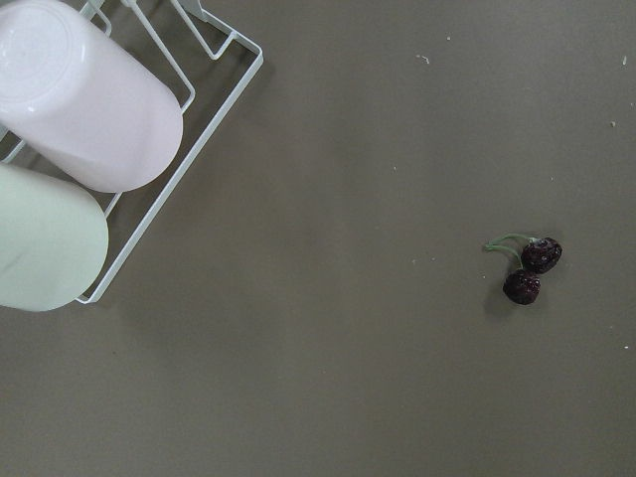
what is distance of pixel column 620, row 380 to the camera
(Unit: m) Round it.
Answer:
0.35 m.
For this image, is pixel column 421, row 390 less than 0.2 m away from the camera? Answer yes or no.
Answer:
No.
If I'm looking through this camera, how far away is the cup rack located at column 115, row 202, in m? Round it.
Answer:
0.34 m.
